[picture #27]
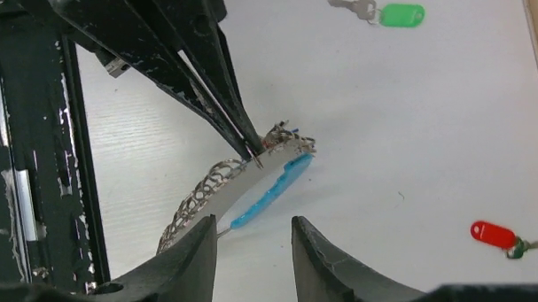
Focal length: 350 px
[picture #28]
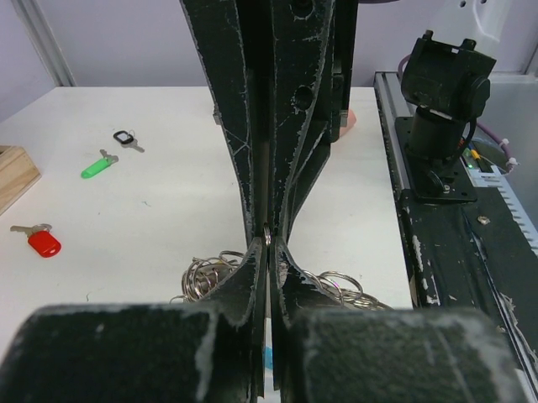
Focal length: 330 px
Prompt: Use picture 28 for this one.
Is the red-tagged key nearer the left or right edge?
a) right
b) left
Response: b

